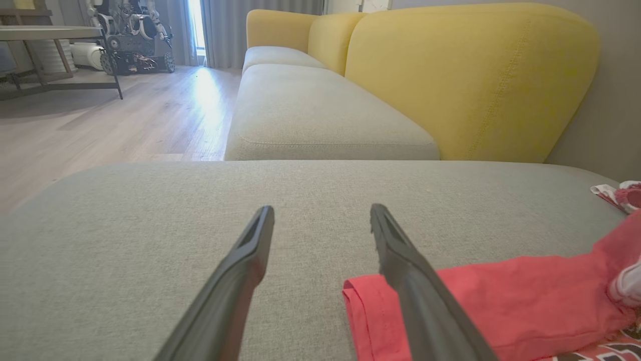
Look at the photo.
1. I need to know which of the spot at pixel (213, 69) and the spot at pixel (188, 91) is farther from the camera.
The spot at pixel (213, 69)
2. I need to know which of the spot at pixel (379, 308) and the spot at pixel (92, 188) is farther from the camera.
The spot at pixel (92, 188)
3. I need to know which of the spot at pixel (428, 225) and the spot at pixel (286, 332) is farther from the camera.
The spot at pixel (428, 225)
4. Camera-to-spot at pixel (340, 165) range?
Around 41.0 centimetres
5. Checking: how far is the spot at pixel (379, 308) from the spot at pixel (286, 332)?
Around 6.6 centimetres
